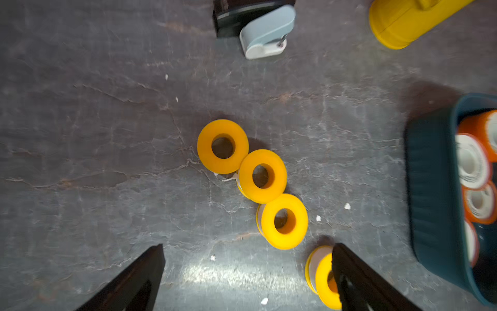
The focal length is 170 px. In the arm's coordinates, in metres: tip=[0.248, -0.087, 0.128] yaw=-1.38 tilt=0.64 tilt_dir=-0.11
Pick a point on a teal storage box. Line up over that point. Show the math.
Teal storage box: at (433, 186)
Spot straight below the gripper: (225, 213)
Gap right in the image ~ 0.270 m
Gap up in the image ~ 0.028 m
Image right, in the arm's axes = (cos(yaw), sin(yaw)) = (cos(-1.38), sin(-1.38)) = (0.190, -0.982)
Image up, in the arm's axes = (-sin(yaw), cos(yaw)) = (0.982, 0.190)
Move = gap right * image right + gap up * image up = 0.270 * (0.190, -0.982) + 0.028 * (0.982, 0.190) = (0.079, -0.260) m
Goal = tip + move = (0.248, -0.087) + (0.079, -0.260) = (0.327, -0.347) m
Length of the move = sqrt(0.079**2 + (-0.260)**2) = 0.272 m
Lined up before moving (within 0.02 m)? 0.272 >= 0.02, so no
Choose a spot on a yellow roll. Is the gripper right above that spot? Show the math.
Yellow roll: at (221, 128)
Spot straight below the gripper: (225, 213)
Gap right in the image ~ -0.007 m
Gap up in the image ~ 0.090 m
Image right, in the arm's axes = (cos(yaw), sin(yaw)) = (cos(-1.38), sin(-1.38)) = (0.190, -0.982)
Image up, in the arm's axes = (-sin(yaw), cos(yaw)) = (0.982, 0.190)
Move = gap right * image right + gap up * image up = -0.007 * (0.190, -0.982) + 0.090 * (0.982, 0.190) = (0.087, 0.024) m
Goal = tip + move = (0.248, -0.087) + (0.087, 0.024) = (0.335, -0.063) m
Length of the move = sqrt(0.087**2 + 0.024**2) = 0.090 m
Lined up (within 0.02 m)? 0.090 >= 0.02, so no
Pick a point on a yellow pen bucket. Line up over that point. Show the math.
Yellow pen bucket: at (401, 20)
Spot straight below the gripper: (225, 213)
Gap right in the image ~ 0.249 m
Gap up in the image ~ 0.252 m
Image right, in the arm's axes = (cos(yaw), sin(yaw)) = (cos(-1.38), sin(-1.38)) = (0.190, -0.982)
Image up, in the arm's axes = (-sin(yaw), cos(yaw)) = (0.982, 0.190)
Move = gap right * image right + gap up * image up = 0.249 * (0.190, -0.982) + 0.252 * (0.982, 0.190) = (0.295, -0.197) m
Goal = tip + move = (0.248, -0.087) + (0.295, -0.197) = (0.543, -0.284) m
Length of the move = sqrt(0.295**2 + (-0.197)**2) = 0.355 m
Lined up before moving (within 0.02 m)? 0.355 >= 0.02, so no
